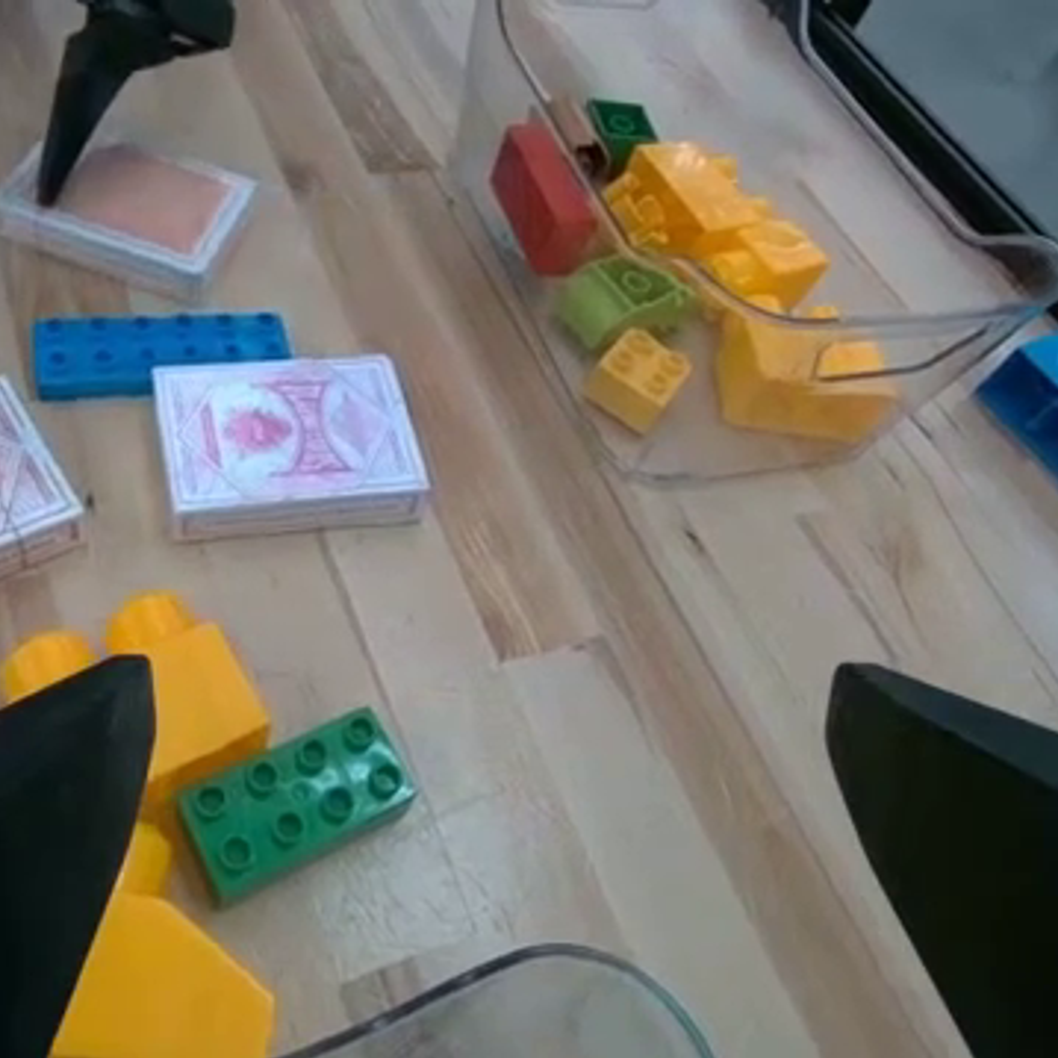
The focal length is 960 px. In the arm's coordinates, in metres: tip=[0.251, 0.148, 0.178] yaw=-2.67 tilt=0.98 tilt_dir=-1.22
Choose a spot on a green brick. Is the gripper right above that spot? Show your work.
Green brick: at (325, 785)
Going straight down, the gripper lands at: (316, 992)
Offset right in the image ~ -0.003 m
Offset up in the image ~ 0.053 m
Image right, in the arm's axes = (cos(yaw), sin(yaw)) = (cos(-2.67), sin(-2.67)) = (-0.891, -0.454)
Image up, in the arm's axes = (-sin(yaw), cos(yaw)) = (0.454, -0.891)
Move = offset right * image right + offset up * image up = -0.003 * (-0.891, -0.454) + 0.053 * (0.454, -0.891) = (0.027, -0.046) m
Target = tip + move = (0.251, 0.148) + (0.027, -0.046) = (0.278, 0.102) m
Length of the move = sqrt(0.027**2 + (-0.046)**2) = 0.053 m
Lined up (within 0.02 m)? 0.053 >= 0.02, so no
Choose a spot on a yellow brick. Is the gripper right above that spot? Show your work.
Yellow brick: at (632, 384)
Going straight down, the gripper lands at: (316, 992)
Offset right in the image ~ 0.109 m
Offset up in the image ~ 0.223 m
Image right, in the arm's axes = (cos(yaw), sin(yaw)) = (cos(-2.67), sin(-2.67)) = (-0.891, -0.454)
Image up, in the arm's axes = (-sin(yaw), cos(yaw)) = (0.454, -0.891)
Move = offset right * image right + offset up * image up = 0.109 * (-0.891, -0.454) + 0.223 * (0.454, -0.891) = (0.004, -0.248) m
Target = tip + move = (0.251, 0.148) + (0.004, -0.248) = (0.255, -0.100) m
Length of the move = sqrt(0.004**2 + (-0.248)**2) = 0.248 m
Lined up (within 0.02 m)? 0.248 >= 0.02, so no
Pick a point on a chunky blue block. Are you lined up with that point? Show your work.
Chunky blue block: at (95, 352)
Going straight down, the gripper lands at: (316, 992)
Offset right in the image ~ -0.098 m
Offset up in the image ~ 0.214 m
Image right, in the arm's axes = (cos(yaw), sin(yaw)) = (cos(-2.67), sin(-2.67)) = (-0.891, -0.454)
Image up, in the arm's axes = (-sin(yaw), cos(yaw)) = (0.454, -0.891)
Move = offset right * image right + offset up * image up = -0.098 * (-0.891, -0.454) + 0.214 * (0.454, -0.891) = (0.184, -0.146) m
Target = tip + move = (0.251, 0.148) + (0.184, -0.146) = (0.435, 0.002) m
Length of the move = sqrt(0.184**2 + (-0.146)**2) = 0.235 m
Lined up (within 0.02 m)? 0.235 >= 0.02, so no
